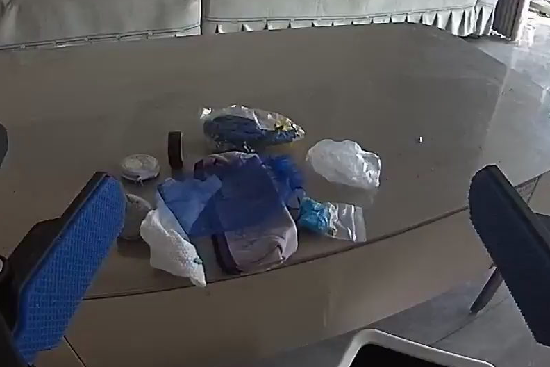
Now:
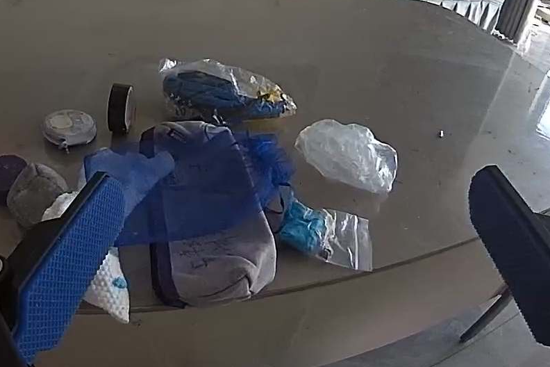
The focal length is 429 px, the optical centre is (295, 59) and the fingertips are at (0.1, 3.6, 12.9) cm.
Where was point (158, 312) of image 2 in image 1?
[223, 281]
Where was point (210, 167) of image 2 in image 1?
[247, 182]
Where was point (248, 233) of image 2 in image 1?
[277, 223]
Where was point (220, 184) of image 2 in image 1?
[255, 193]
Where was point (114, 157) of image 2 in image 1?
[177, 184]
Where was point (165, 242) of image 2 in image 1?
[222, 233]
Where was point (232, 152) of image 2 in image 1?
[261, 170]
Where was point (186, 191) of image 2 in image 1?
[232, 200]
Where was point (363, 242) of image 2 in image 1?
[358, 222]
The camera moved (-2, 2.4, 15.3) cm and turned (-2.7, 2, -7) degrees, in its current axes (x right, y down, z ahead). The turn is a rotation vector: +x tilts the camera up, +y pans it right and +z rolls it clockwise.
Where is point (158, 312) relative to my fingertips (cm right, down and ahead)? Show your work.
Same point in image 1: (223, 281)
Lens distortion: too large to triangulate
Depth by eye ≈ 24.7 cm
Right of the camera ≈ -9.4 cm
Down from the camera ≈ 17.4 cm
Offset = (right, down, depth) - fingertips = (-9.4, 17.4, 24.7) - (0.1, 3.6, 12.9) = (-9.5, 13.8, 11.8) cm
Between the fingers? no
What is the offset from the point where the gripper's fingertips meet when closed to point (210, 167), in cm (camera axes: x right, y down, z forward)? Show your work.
Same point in image 1: (247, 182)
Lens distortion: too large to triangulate
Depth by eye ≈ 36.1 cm
Right of the camera ≈ -7.4 cm
Down from the camera ≈ 9.4 cm
Offset = (right, down, depth) - fingertips = (-7.4, 9.4, 36.1) - (0.1, 3.6, 12.9) = (-7.5, 5.8, 23.2) cm
Between the fingers? no
